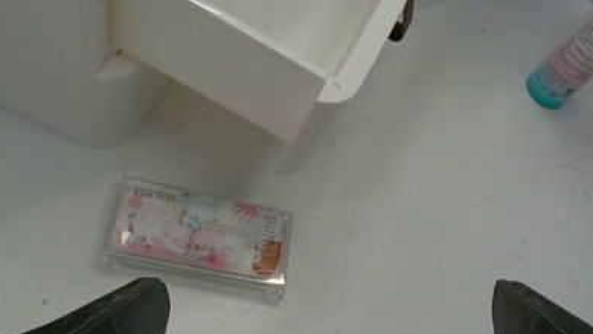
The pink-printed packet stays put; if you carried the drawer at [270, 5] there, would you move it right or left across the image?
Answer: left
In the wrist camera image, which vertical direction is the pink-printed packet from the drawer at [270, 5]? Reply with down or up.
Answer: down
